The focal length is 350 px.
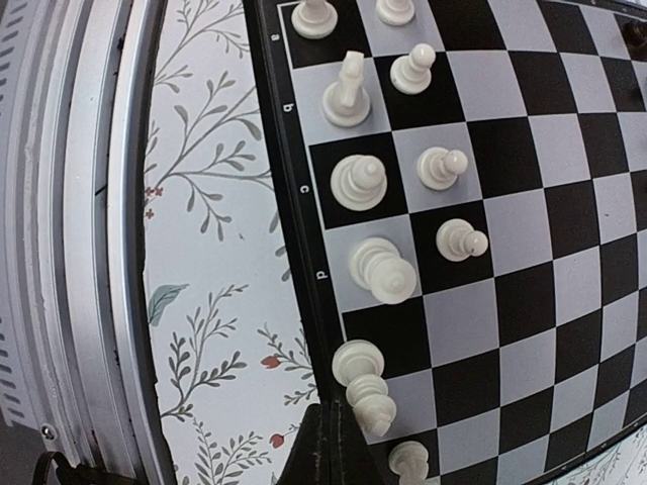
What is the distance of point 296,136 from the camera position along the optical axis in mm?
122

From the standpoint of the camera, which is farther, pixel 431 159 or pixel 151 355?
pixel 151 355

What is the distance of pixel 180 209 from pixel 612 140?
0.685 ft

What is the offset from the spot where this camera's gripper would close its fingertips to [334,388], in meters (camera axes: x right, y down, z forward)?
(0.002, 0.006, 0.034)

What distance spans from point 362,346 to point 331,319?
0.60 inches

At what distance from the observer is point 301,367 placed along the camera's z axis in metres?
0.145

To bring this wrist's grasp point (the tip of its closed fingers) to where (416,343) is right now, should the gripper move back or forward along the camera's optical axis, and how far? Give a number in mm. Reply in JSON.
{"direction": "forward", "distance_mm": 35}

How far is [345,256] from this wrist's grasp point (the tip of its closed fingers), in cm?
5.7

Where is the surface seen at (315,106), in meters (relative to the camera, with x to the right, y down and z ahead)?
(-0.003, -0.050, 0.122)

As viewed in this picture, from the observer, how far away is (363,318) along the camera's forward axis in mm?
127

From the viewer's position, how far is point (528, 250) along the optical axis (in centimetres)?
12.7

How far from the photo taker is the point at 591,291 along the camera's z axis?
129mm

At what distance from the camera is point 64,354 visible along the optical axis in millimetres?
141

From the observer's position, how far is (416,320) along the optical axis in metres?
0.127

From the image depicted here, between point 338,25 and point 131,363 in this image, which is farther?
point 131,363

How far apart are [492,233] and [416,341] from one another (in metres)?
0.052

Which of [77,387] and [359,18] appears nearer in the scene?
[359,18]

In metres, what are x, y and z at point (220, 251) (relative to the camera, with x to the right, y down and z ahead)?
(-0.044, 0.005, 0.141)

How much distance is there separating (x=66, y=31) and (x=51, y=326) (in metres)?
0.163

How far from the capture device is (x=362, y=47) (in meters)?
0.121

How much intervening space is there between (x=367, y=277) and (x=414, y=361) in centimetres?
5.2

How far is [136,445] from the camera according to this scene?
148 millimetres

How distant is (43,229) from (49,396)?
9.7 cm

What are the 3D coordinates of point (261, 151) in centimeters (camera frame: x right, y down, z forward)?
(-2.6, -3.7, 13.9)

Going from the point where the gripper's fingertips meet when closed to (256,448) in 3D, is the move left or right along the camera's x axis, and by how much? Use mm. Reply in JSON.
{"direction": "left", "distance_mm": 35}
